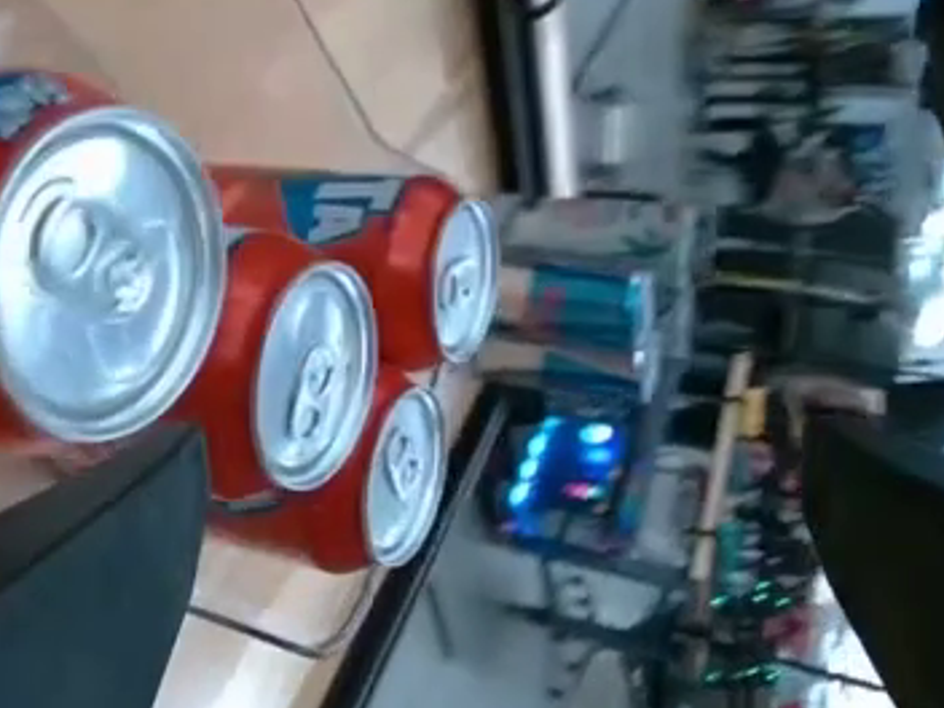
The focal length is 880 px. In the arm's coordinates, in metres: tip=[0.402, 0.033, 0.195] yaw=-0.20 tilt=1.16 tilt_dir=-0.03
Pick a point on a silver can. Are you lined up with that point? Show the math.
Silver can: at (103, 237)
Going straight down, the gripper lands at: (44, 395)
Gap right in the picture ~ 0.014 m
Gap up in the picture ~ 0.024 m
Picture right, in the arm's axes = (cos(yaw), sin(yaw)) = (cos(-0.20), sin(-0.20)) = (0.980, -0.199)
Picture up, in the arm's axes = (-sin(yaw), cos(yaw)) = (0.199, 0.980)
Move = gap right * picture right + gap up * picture up = 0.014 * (0.980, -0.199) + 0.024 * (0.199, 0.980) = (0.018, 0.021) m
Target = tip + move = (0.402, 0.033) + (0.018, 0.021) = (0.420, 0.054) m
Distance to move = sqrt(0.018**2 + 0.021**2) = 0.028 m
Lined up (within 0.02 m)? 0.028 >= 0.02, so no
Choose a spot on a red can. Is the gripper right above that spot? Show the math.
Red can: at (328, 521)
Going straight down, the gripper lands at: (44, 395)
Gap right in the picture ~ 0.105 m
Gap up in the picture ~ -0.067 m
Picture right, in the arm's axes = (cos(yaw), sin(yaw)) = (cos(-0.20), sin(-0.20)) = (0.980, -0.199)
Picture up, in the arm's axes = (-sin(yaw), cos(yaw)) = (0.199, 0.980)
Move = gap right * picture right + gap up * picture up = 0.105 * (0.980, -0.199) + (-0.067) * (0.199, 0.980) = (0.090, -0.087) m
Target = tip + move = (0.402, 0.033) + (0.090, -0.087) = (0.492, -0.054) m
Distance to move = sqrt(0.090**2 + (-0.087)**2) = 0.125 m
Lined up (within 0.02 m)? 0.125 >= 0.02, so no
